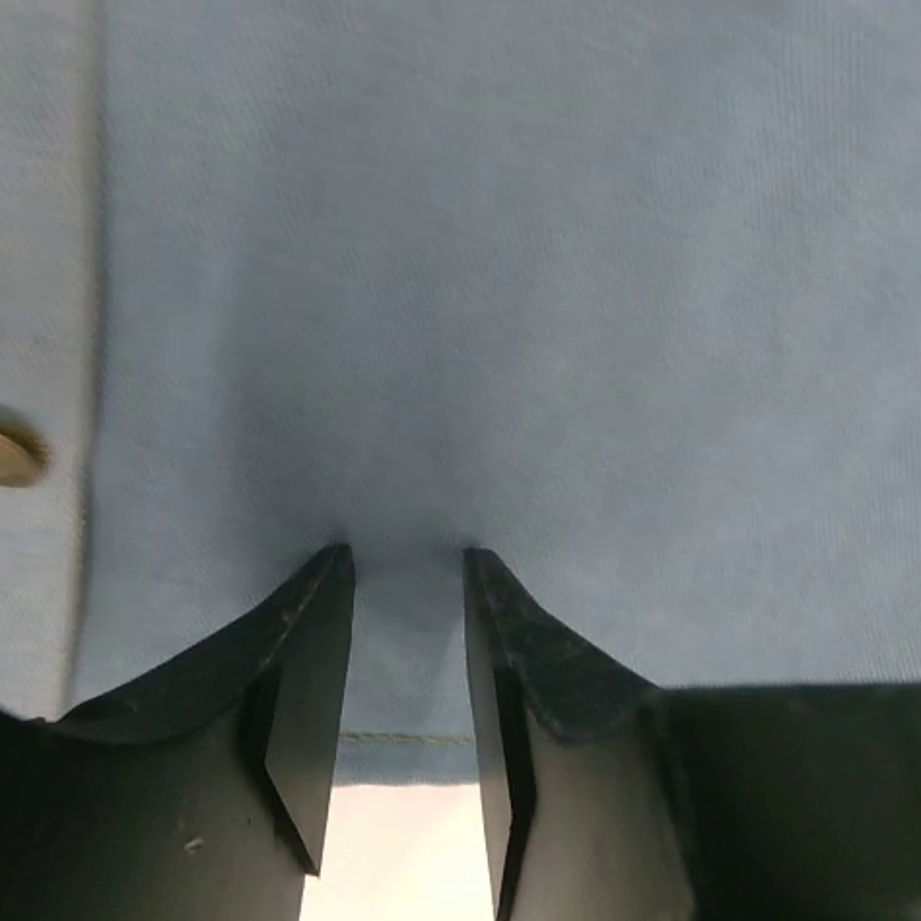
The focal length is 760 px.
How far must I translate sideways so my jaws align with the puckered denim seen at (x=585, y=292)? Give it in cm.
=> 3.1 centimeters right.
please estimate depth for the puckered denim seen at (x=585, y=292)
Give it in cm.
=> 12.4 centimeters.
